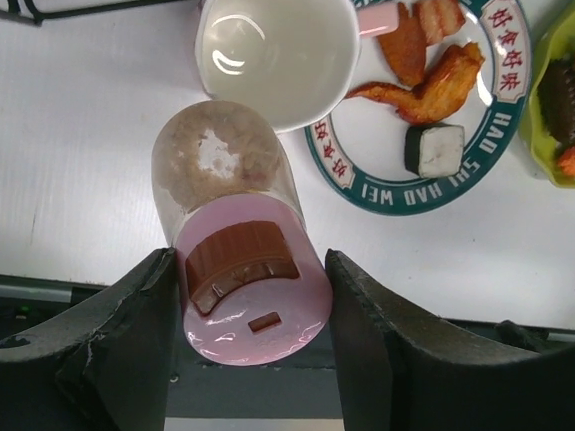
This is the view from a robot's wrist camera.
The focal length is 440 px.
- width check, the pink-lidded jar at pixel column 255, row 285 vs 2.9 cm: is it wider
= yes
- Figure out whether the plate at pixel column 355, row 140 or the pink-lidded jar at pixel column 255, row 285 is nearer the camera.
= pink-lidded jar
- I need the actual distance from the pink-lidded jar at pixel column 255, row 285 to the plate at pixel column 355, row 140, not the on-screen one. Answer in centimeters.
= 25.7
